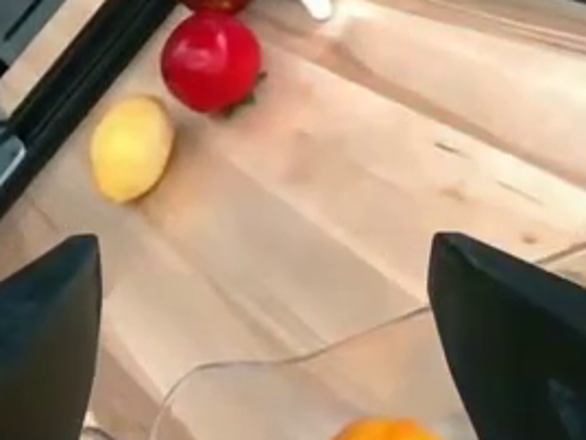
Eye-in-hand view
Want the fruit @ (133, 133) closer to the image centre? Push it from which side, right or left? left
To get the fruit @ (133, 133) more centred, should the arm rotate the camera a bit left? yes
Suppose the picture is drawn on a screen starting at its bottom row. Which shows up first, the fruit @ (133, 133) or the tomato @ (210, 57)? the fruit
